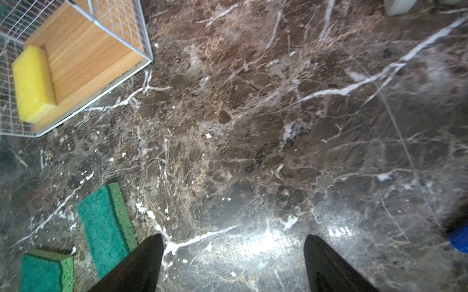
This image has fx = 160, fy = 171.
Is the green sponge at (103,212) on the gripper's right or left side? left
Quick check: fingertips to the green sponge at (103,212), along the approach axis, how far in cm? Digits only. 11.5
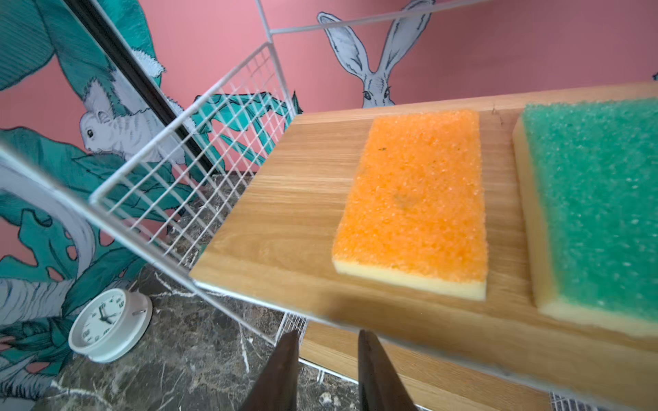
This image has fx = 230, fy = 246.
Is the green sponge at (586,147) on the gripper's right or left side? right
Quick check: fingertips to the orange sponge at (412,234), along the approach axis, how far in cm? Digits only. 2.9
